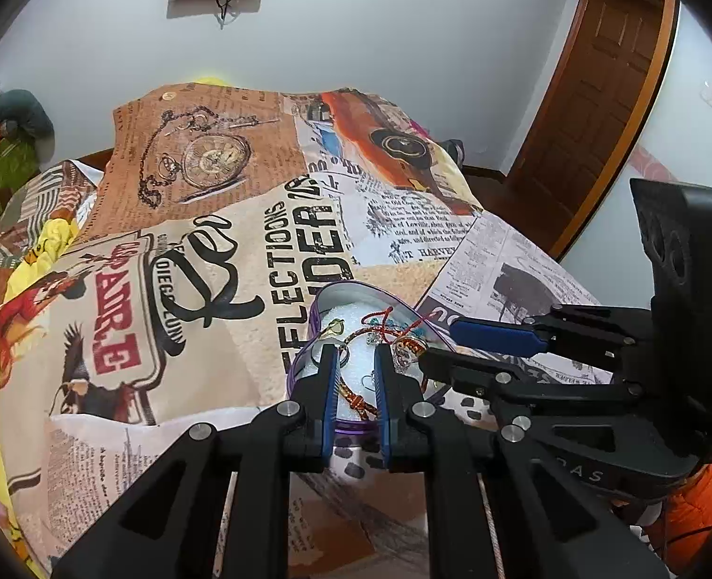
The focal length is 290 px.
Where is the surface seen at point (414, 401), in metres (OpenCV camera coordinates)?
(0.019, 0.036, 0.087)

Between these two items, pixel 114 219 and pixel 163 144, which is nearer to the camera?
pixel 114 219

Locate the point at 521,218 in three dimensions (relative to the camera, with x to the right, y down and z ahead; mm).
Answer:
(1148, -483, 1733)

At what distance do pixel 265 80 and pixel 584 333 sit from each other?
57.09 inches

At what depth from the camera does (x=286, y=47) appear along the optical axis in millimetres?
936

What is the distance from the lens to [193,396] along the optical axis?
0.491 feet

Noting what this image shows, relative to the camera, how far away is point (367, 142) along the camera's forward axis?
609 millimetres

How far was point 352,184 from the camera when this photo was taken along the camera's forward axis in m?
0.412

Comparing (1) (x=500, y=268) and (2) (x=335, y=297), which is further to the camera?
(1) (x=500, y=268)

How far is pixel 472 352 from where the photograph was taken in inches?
7.98

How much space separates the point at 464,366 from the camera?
0.127 metres

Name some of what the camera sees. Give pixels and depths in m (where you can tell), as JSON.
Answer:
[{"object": "wooden door", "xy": [595, 95]}, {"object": "printed newspaper-pattern cloth", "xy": [265, 241], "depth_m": 0.240}, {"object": "gold pendant", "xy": [334, 328], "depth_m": 0.176}, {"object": "red cord bracelet", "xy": [383, 329]}, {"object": "orange braided bracelet", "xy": [354, 399]}, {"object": "purple heart-shaped tin", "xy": [312, 316], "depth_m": 0.171}]

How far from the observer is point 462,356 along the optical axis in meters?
0.131

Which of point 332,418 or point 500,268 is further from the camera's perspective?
point 500,268

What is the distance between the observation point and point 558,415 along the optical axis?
84mm

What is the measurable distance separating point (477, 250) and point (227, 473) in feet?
1.019

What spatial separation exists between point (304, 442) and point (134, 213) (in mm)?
473

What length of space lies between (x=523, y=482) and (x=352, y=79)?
5.117 feet
